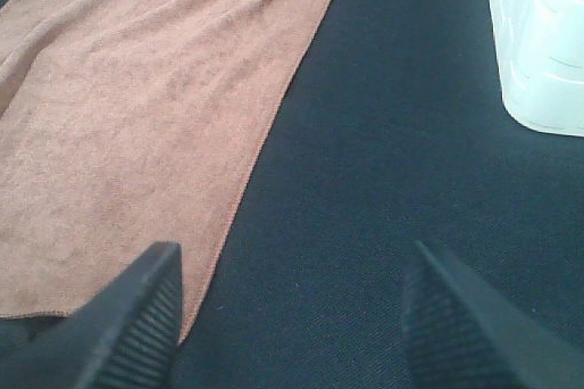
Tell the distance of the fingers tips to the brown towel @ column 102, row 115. 40.4 centimeters
